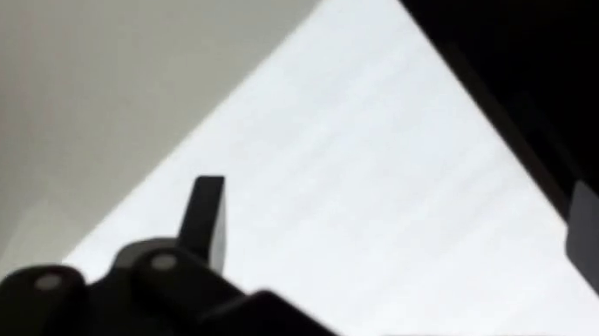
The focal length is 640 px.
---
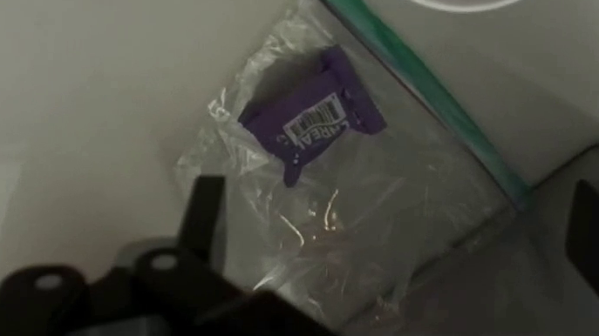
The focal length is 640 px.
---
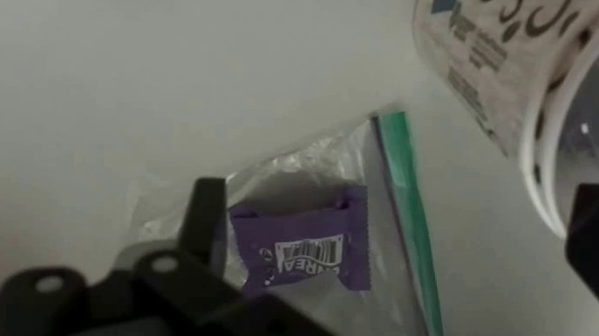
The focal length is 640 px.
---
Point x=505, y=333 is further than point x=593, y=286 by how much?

21.5cm.

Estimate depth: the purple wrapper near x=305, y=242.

27.6cm.

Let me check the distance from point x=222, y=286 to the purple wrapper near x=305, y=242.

16.9cm.

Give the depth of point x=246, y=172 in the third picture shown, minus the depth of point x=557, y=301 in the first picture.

-12.8cm.

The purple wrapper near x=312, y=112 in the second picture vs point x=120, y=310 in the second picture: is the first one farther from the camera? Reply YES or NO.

YES.

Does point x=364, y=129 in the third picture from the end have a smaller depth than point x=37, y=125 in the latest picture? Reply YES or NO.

NO.

